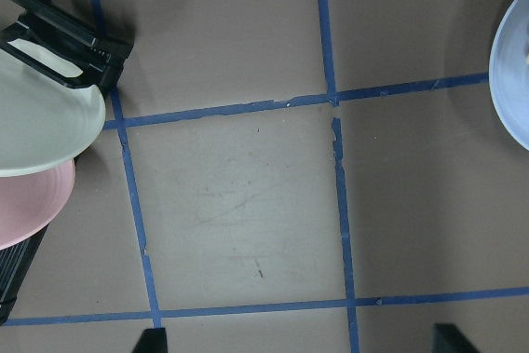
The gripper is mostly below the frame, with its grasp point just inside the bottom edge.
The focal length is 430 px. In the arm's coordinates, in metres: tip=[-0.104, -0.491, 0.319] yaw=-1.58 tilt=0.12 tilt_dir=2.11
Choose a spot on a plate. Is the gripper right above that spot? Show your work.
Plate: pixel (6, 210)
Spot straight below the gripper: (306, 180)
Gap right in the image ≈ -0.299 m
Gap up in the image ≈ -0.013 m
Image right, in the arm's axes = (cos(yaw), sin(yaw)) = (cos(-1.58), sin(-1.58)) = (-0.009, -1.000)
Image up, in the arm's axes = (-sin(yaw), cos(yaw)) = (1.000, -0.009)
Move = gap right × image right + gap up × image up = -0.299 × (-0.009, -1.000) + (-0.013) × (1.000, -0.009) = (-0.010, 0.299) m
New position = tip + move = (-0.104, -0.491) + (-0.010, 0.299) = (-0.114, -0.192) m
Distance to move = √((-0.010)² + 0.299²) = 0.299 m
Lined up (within 0.02 m)? 0.299 ≥ 0.02, so no
